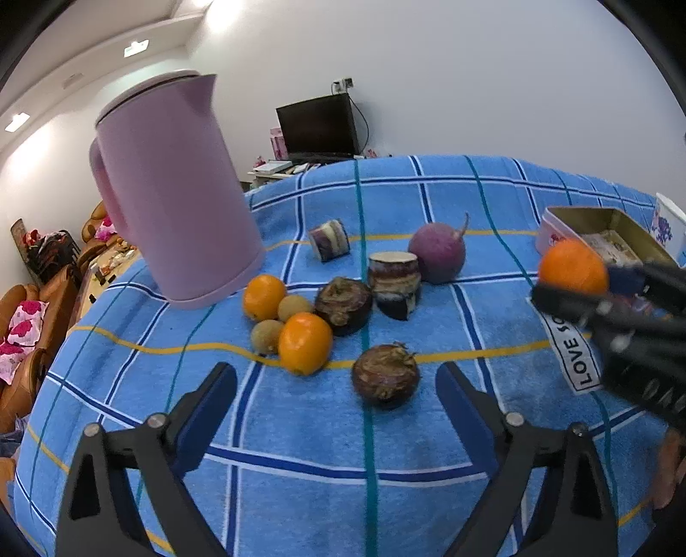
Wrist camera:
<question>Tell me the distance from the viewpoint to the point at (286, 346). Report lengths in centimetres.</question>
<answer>16.0 centimetres.</answer>
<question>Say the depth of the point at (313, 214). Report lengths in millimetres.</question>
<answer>313 millimetres.</answer>
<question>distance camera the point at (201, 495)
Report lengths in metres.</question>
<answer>0.103 metres.</answer>
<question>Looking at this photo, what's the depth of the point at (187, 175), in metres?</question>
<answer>0.183 metres.</answer>
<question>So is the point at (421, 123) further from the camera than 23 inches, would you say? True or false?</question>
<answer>True.</answer>
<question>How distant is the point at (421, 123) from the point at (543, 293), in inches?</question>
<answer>59.9 inches.</answer>
